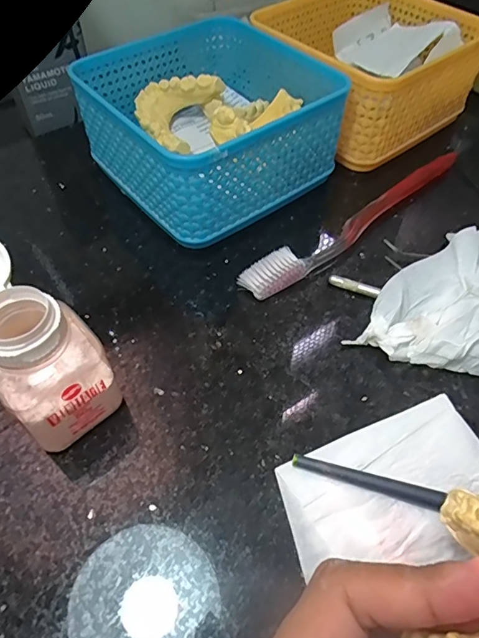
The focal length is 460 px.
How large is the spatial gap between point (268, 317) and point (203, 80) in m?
0.176

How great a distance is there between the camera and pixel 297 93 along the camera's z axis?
1.016 feet

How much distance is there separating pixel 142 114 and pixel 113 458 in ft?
0.749

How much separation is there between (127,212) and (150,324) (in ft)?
0.299

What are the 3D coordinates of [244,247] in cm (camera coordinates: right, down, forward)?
(0.3, -4.3, 27.6)

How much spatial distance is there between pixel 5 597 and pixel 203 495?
0.079m

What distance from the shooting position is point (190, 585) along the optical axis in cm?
17.2

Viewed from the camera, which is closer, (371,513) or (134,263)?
(371,513)

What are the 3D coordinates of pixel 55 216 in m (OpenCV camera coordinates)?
(-0.116, -0.065, 0.291)

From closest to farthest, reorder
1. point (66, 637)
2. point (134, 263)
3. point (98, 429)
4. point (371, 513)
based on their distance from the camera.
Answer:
point (66, 637), point (371, 513), point (98, 429), point (134, 263)

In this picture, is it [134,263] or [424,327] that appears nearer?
[424,327]

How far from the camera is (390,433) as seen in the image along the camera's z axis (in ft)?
0.662

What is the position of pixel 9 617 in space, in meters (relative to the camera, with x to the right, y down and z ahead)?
(-0.082, 0.107, 0.165)

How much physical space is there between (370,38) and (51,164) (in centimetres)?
26.2

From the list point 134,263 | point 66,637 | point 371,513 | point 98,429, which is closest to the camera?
point 66,637

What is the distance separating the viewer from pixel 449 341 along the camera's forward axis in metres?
0.211

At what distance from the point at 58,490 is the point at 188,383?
7.2 centimetres

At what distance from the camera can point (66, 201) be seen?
29.9cm

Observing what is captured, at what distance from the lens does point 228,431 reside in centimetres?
20.8

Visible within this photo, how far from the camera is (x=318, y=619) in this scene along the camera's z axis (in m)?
0.118

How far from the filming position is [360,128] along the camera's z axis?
297mm

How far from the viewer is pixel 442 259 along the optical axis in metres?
0.239

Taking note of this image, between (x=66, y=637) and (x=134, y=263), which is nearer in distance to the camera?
(x=66, y=637)
